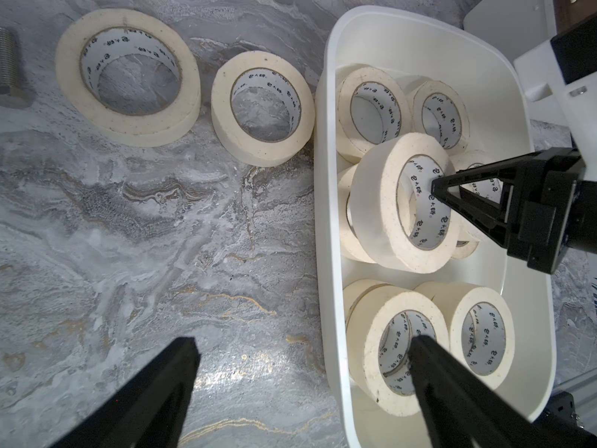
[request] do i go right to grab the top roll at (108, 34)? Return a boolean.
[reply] False
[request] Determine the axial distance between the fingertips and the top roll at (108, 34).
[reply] Roughly 21.4 centimeters ahead of the tips.
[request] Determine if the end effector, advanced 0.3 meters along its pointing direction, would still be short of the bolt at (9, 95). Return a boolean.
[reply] False
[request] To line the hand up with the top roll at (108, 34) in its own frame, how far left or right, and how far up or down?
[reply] Go 18.1 centimeters to the left and 11.9 centimeters up.
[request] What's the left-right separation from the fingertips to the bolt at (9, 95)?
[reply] From here, 24.9 centimeters to the left.
